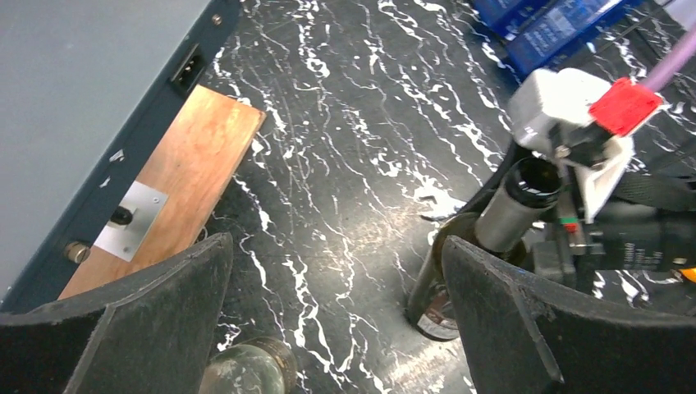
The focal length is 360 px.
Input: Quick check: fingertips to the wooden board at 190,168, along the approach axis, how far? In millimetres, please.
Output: Roughly 272 mm.
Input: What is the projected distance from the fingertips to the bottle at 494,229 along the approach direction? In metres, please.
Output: Roughly 0.040 m.
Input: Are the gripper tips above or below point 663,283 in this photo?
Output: The gripper tips appear above point 663,283 in the photo.
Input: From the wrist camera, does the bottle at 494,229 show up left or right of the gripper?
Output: I'd say right.
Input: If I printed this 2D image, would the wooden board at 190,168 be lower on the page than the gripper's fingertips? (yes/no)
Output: No.
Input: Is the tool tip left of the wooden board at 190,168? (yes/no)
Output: no
